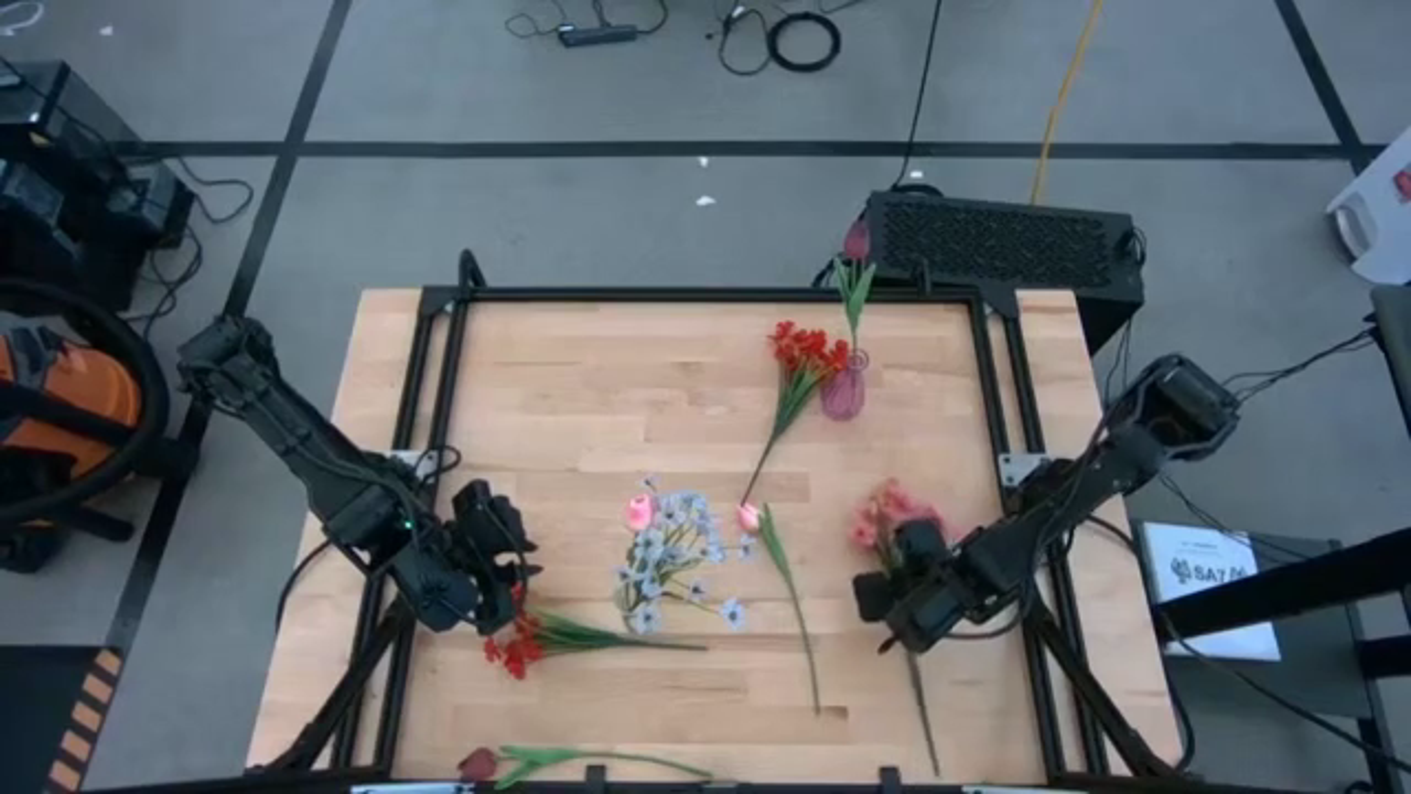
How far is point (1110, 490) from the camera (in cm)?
67.3
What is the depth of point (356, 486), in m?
0.681
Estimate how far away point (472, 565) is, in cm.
78.3
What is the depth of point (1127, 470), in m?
0.663
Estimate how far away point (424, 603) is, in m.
0.667
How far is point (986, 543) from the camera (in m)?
0.737
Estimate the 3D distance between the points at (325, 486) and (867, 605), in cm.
62.5
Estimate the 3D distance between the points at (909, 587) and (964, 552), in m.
0.162
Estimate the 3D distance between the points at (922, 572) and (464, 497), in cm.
56.9
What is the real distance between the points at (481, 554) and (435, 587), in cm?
10.3
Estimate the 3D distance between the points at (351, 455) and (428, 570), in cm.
26.7
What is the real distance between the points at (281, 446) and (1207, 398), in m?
0.889
